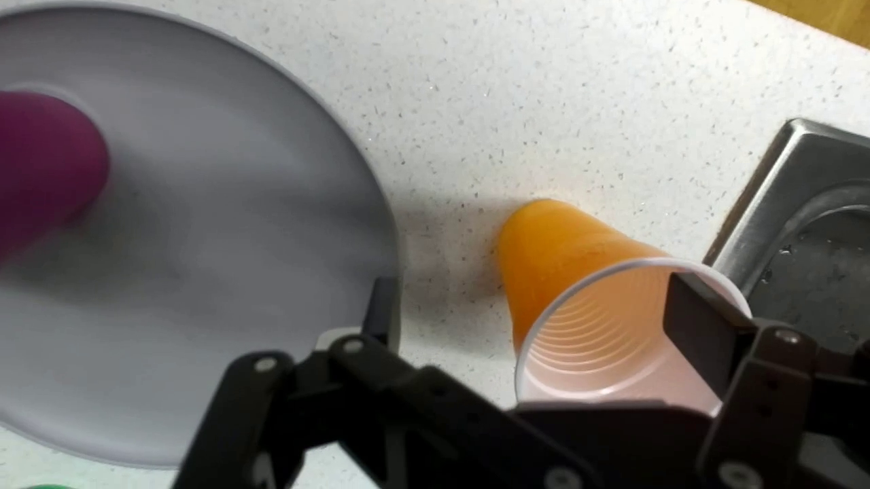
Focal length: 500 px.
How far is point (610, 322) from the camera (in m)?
0.255
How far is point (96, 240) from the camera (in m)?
0.264
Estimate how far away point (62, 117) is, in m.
0.221
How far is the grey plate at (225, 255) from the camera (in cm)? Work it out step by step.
Real size ≈ 17.8 cm
Edge pixels: (54, 235), (395, 235)
Apparent size = 395 - 54 = 341 px
Depth = focal length × real size / apparent size = 500 × 17.8 / 341 = 26.1 cm
